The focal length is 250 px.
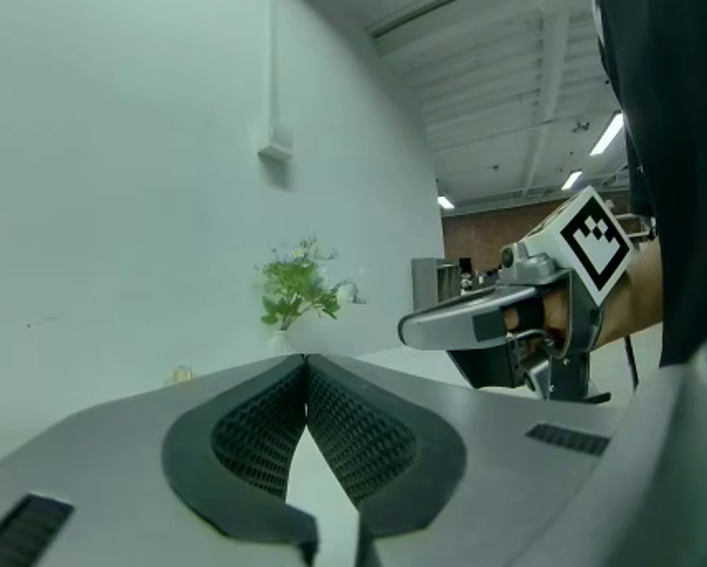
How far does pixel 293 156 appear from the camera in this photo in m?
0.58

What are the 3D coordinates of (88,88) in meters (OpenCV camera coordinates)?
(-0.450, -0.323, 0.193)

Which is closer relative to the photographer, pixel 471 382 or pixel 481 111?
pixel 471 382

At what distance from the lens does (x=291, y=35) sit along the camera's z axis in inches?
24.16

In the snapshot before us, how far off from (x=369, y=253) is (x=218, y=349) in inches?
26.20

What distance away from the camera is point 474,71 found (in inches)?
66.45

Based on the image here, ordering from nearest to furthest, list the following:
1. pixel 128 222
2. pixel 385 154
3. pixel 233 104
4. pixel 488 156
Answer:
pixel 128 222
pixel 233 104
pixel 385 154
pixel 488 156

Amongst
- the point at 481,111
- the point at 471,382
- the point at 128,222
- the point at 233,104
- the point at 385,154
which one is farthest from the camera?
the point at 481,111

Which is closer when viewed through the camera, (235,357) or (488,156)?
(235,357)

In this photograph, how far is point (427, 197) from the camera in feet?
5.73

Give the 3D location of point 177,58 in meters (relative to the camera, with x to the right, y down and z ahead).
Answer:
(-0.371, -0.486, 0.318)

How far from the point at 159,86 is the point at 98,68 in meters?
0.13

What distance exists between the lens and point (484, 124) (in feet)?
7.99

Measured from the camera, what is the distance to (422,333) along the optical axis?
0.628 feet

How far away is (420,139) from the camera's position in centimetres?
182.3

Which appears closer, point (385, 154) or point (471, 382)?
point (471, 382)

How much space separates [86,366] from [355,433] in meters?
0.45

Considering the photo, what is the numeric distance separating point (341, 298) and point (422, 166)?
162.8 cm

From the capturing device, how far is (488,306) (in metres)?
0.18

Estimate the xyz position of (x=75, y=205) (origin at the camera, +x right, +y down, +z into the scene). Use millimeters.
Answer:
(-424, -100, 226)

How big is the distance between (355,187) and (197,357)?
0.78 m

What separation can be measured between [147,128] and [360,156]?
82.1cm

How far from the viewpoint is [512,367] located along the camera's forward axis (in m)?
0.22
